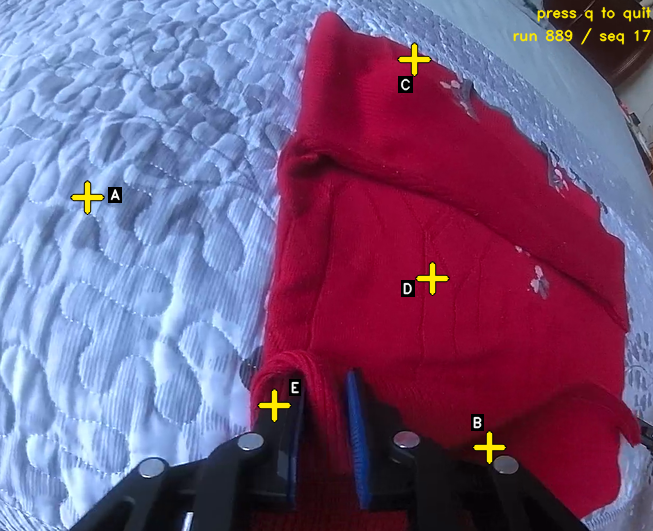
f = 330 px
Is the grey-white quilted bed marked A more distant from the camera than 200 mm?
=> No.
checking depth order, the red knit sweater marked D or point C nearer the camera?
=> The red knit sweater marked D.
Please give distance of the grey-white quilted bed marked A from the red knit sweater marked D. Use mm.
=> 183 mm.
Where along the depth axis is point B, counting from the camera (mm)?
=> 151 mm.
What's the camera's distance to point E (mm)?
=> 91 mm.
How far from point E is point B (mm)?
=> 141 mm.
